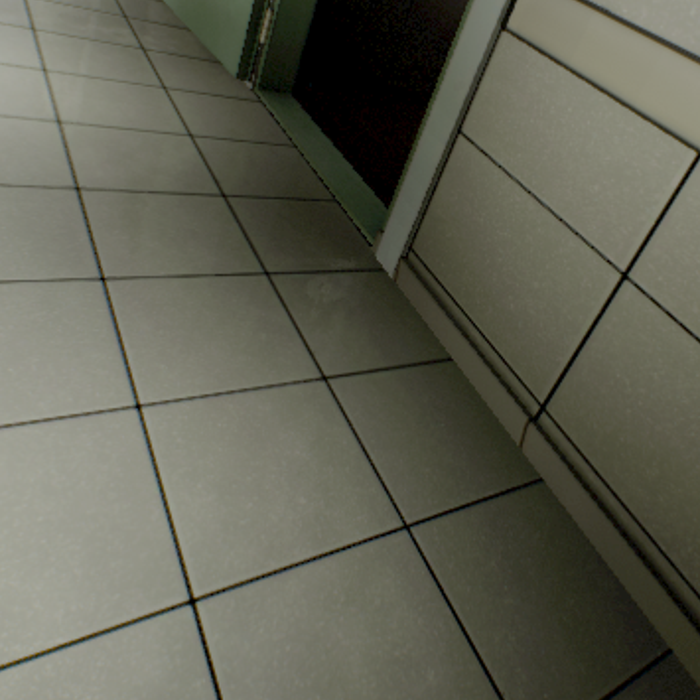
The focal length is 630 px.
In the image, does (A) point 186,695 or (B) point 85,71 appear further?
(B) point 85,71

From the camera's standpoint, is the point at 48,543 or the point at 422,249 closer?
the point at 48,543

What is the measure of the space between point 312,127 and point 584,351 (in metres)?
2.12

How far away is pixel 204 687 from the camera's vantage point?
49.9 inches

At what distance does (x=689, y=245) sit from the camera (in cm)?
137

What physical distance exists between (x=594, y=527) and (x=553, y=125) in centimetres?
111

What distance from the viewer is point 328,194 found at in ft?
9.12

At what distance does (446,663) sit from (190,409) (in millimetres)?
827

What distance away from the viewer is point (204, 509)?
59.5 inches

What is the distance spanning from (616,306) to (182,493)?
3.69 feet

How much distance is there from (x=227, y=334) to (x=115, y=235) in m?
0.54

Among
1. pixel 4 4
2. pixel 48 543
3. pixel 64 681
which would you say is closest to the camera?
pixel 64 681

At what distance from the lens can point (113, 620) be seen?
131cm

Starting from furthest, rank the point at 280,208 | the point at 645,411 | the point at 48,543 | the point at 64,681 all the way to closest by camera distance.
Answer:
1. the point at 280,208
2. the point at 645,411
3. the point at 48,543
4. the point at 64,681

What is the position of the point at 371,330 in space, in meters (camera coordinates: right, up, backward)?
(0.08, 0.08, -2.14)

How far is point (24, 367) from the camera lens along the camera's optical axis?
1.66 metres

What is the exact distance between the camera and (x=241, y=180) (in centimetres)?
264

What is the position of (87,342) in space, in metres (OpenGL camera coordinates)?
(-0.66, 0.04, -1.77)

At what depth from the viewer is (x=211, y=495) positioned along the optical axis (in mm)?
1542

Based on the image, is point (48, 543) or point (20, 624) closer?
point (20, 624)

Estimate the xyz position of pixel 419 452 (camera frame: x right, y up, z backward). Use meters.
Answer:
(0.20, -0.27, -1.80)

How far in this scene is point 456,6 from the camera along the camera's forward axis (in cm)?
373

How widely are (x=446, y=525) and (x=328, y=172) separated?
179 centimetres
